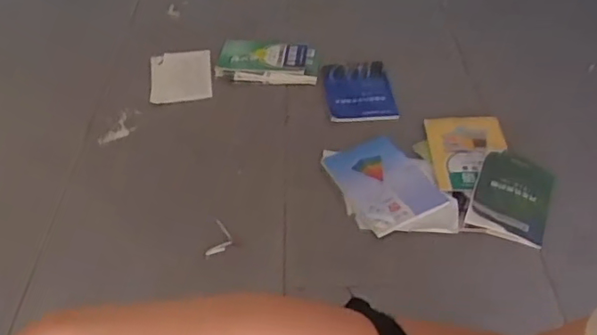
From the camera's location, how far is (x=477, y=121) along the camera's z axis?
1484 millimetres

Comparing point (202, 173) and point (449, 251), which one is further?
point (202, 173)

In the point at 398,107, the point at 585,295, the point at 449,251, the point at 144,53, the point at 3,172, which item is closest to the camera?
the point at 585,295

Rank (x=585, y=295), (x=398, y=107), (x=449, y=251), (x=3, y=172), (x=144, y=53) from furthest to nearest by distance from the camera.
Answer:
1. (x=144, y=53)
2. (x=398, y=107)
3. (x=3, y=172)
4. (x=449, y=251)
5. (x=585, y=295)

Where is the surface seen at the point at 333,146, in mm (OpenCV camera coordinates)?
(93, -56, 1483)

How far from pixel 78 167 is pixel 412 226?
0.885 meters

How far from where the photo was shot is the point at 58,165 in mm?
1476

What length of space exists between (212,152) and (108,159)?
280 mm

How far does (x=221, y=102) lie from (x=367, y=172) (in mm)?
489

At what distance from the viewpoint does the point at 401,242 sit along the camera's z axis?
4.130ft

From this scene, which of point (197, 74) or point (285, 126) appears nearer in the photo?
point (285, 126)

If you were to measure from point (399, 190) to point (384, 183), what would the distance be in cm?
3.9

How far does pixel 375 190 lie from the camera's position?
1.333m

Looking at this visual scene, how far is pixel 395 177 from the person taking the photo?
1366mm

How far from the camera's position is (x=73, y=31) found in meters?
1.957

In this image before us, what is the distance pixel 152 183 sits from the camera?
5.079 ft

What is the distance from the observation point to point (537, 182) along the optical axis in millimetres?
1330

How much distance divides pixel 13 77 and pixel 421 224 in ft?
3.763

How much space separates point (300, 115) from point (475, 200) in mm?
519

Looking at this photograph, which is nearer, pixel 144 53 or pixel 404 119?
pixel 404 119

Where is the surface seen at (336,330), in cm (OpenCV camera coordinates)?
(1.9, 8.3, 28.4)

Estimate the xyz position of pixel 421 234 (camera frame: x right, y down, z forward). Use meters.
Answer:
(0.275, 0.151, 1.252)

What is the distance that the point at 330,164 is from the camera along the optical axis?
1397 millimetres
